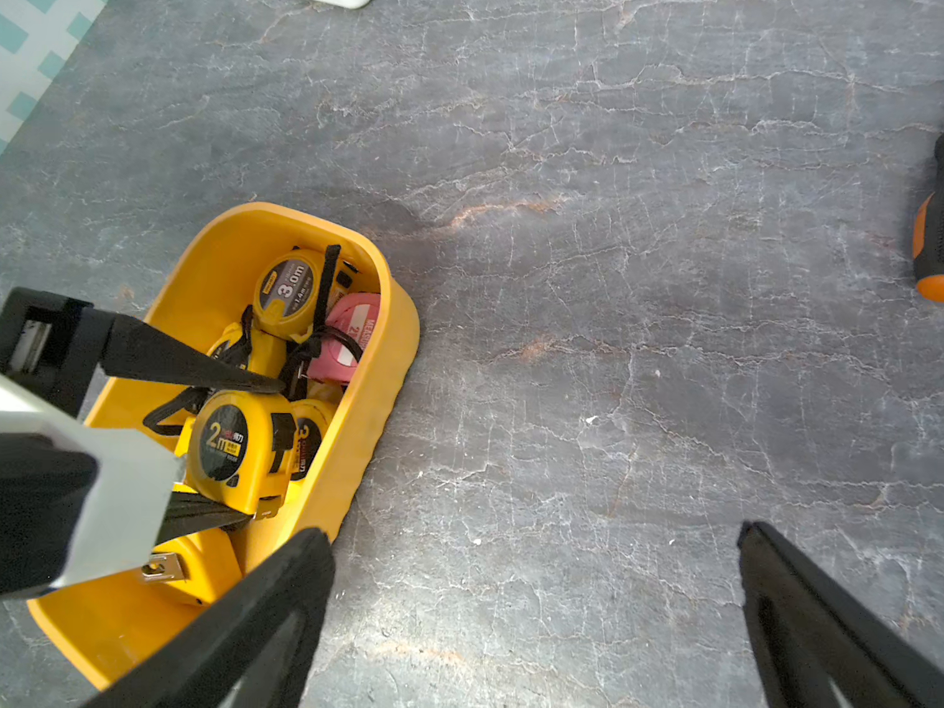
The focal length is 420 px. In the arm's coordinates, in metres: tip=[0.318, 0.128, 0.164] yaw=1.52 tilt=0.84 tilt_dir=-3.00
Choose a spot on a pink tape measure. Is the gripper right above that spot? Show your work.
Pink tape measure: at (354, 312)
Going straight down, the gripper lands at: (588, 519)
Error right in the picture: about -0.149 m
Error up in the picture: about 0.117 m
Picture right, in the arm's axes = (cos(yaw), sin(yaw)) = (cos(1.52), sin(1.52)) = (0.051, 0.999)
Picture up, in the arm's axes = (-sin(yaw), cos(yaw)) = (-0.999, 0.051)
Move = error right * picture right + error up * picture up = -0.149 * (0.051, 0.999) + 0.117 * (-0.999, 0.051) = (-0.124, -0.143) m
New position = tip + move = (0.318, 0.128) + (-0.124, -0.143) = (0.194, -0.015) m
Distance to move = sqrt((-0.124)^2 + (-0.143)^2) = 0.189 m
Lined up (within 0.02 m)? 0.189 >= 0.02, so no
